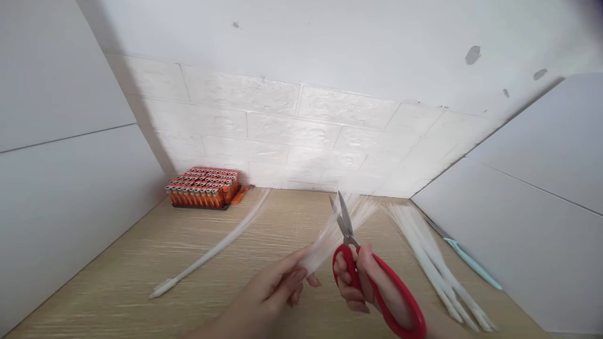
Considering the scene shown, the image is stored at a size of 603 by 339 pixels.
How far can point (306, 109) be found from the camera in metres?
0.297

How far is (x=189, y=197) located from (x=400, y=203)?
1.921ft

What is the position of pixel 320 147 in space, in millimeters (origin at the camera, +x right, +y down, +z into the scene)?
(38, -72, 364)

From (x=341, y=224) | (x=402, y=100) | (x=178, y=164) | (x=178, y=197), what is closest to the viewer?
(x=341, y=224)

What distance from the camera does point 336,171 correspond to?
1.389 feet

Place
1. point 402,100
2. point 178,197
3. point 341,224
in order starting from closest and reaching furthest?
point 341,224 → point 402,100 → point 178,197

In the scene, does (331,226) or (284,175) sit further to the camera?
(284,175)

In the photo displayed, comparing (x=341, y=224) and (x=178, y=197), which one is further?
(x=178, y=197)

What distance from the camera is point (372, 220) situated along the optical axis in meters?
0.392

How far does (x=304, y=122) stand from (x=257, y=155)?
0.159 meters

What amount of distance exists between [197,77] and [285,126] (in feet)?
0.580

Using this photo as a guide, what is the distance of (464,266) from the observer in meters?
0.309

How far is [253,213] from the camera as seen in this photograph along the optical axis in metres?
0.357

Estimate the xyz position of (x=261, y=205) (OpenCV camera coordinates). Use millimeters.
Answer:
(-112, 122, 386)

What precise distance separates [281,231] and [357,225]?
164 millimetres

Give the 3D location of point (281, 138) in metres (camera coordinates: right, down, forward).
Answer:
(-0.053, -0.096, 0.342)

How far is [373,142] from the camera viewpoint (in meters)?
0.362

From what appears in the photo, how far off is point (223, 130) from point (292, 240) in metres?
0.346

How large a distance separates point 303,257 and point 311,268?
2.6cm

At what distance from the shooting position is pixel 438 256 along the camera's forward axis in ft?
1.023

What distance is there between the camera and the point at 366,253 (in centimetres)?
16.2

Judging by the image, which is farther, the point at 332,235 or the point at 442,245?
the point at 442,245

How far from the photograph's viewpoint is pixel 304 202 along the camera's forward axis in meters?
0.420
